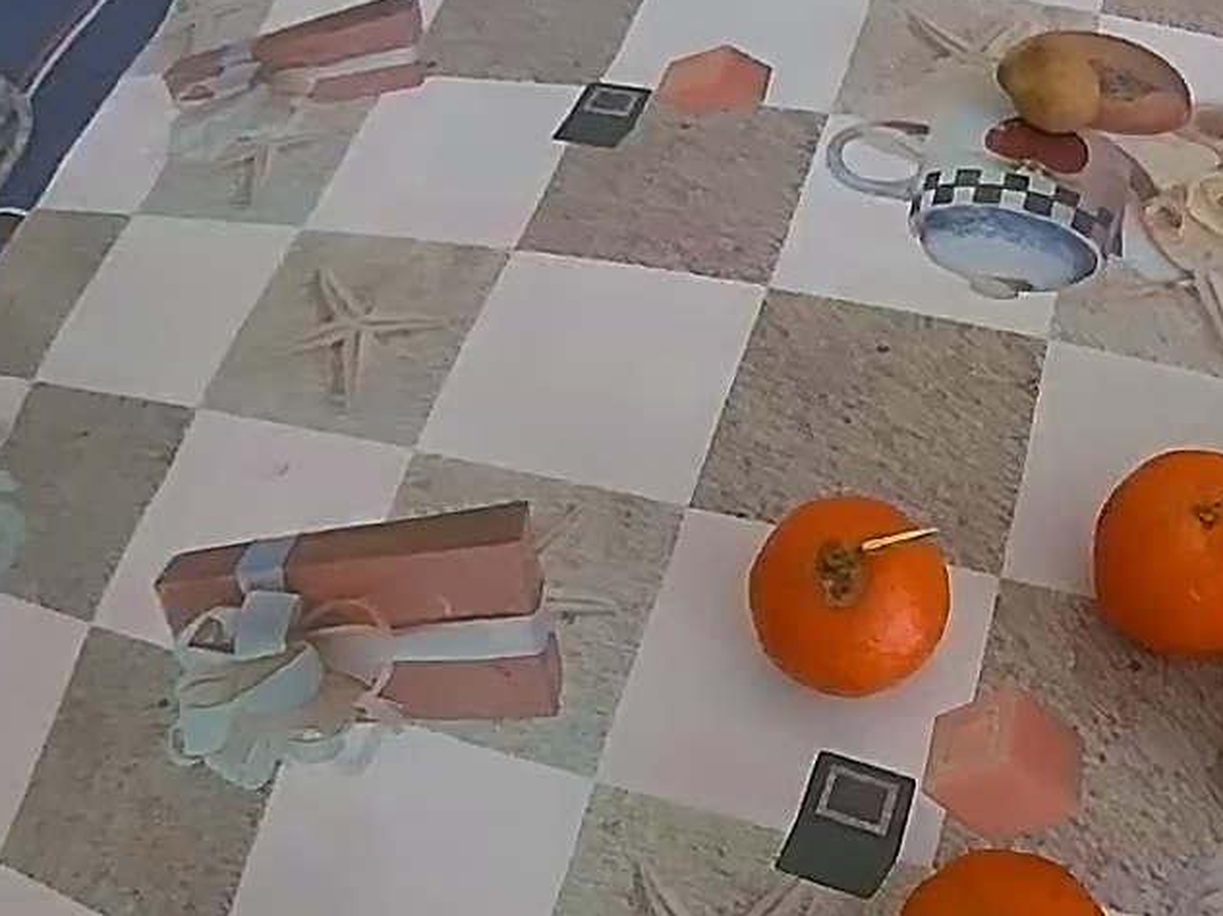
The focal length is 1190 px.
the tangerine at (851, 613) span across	0.036 m
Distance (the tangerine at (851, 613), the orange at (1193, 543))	0.063 m
